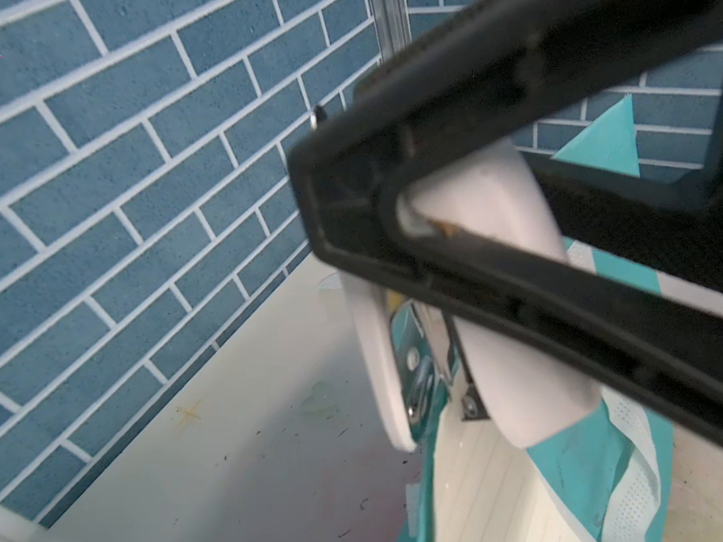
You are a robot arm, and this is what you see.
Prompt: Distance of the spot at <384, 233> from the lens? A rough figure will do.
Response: 7 cm

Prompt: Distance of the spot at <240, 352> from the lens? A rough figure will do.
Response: 49 cm

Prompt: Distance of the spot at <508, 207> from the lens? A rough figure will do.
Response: 6 cm

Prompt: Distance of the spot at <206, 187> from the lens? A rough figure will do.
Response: 49 cm

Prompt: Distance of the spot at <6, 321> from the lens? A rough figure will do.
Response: 37 cm

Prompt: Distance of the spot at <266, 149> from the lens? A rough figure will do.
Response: 54 cm

